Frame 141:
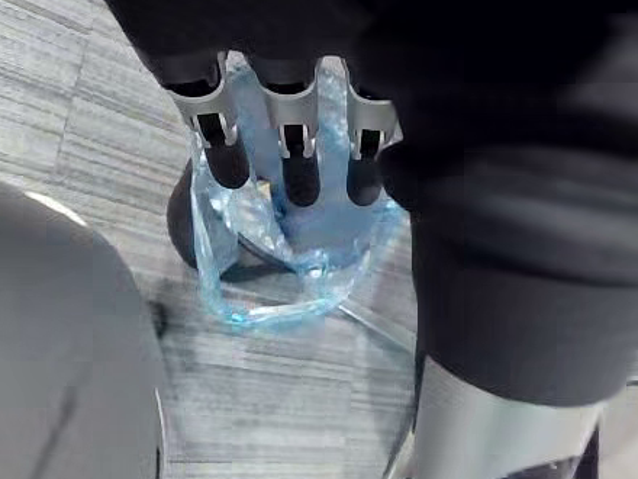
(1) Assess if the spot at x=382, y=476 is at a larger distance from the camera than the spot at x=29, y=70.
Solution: yes
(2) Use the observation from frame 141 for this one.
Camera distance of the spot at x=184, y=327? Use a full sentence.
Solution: The z-distance from the camera to the spot at x=184, y=327 is 639 millimetres.
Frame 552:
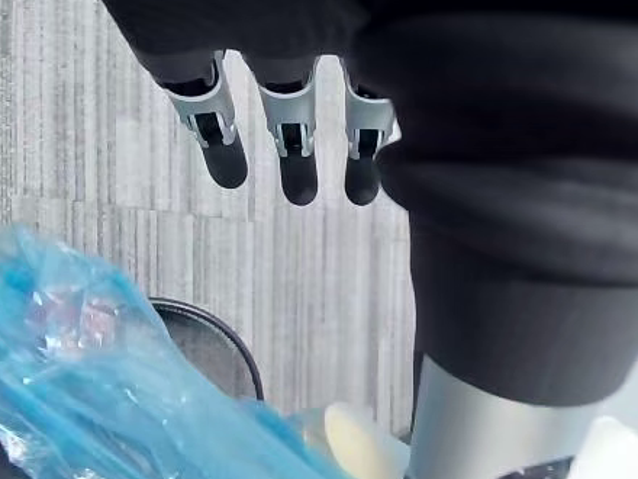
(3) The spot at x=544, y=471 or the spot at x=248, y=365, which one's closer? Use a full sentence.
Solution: Depth-wise, of the spot at x=248, y=365 and the spot at x=544, y=471, the nearer is the spot at x=544, y=471.
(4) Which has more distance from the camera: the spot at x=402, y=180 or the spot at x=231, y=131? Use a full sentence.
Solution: From the camera's viewpoint, the farther of the spot at x=231, y=131 and the spot at x=402, y=180 is the spot at x=231, y=131.
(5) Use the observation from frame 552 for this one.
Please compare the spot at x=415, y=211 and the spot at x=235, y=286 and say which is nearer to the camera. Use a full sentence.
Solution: Between the spot at x=415, y=211 and the spot at x=235, y=286, the one more in the foreground is the spot at x=415, y=211.
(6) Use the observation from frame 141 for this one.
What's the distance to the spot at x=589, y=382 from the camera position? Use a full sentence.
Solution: By my estimate, the spot at x=589, y=382 is 64 millimetres from the camera.
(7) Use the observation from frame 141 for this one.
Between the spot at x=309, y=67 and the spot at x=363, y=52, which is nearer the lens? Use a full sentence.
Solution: Of the spot at x=363, y=52 and the spot at x=309, y=67, the shallower in depth is the spot at x=363, y=52.
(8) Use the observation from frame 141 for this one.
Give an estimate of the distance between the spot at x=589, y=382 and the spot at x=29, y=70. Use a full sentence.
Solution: As the crow flies, the spot at x=589, y=382 to the spot at x=29, y=70 is 705 millimetres.
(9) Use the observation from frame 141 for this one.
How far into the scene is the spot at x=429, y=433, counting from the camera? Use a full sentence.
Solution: The range from the camera to the spot at x=429, y=433 is 87 millimetres.
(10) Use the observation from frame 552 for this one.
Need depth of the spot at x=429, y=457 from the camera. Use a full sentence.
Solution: From where the picture was taken, the spot at x=429, y=457 is about 79 millimetres away.
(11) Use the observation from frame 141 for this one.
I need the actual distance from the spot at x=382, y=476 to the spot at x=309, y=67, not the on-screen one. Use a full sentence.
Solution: A straight line from the spot at x=382, y=476 to the spot at x=309, y=67 would be 784 millimetres long.
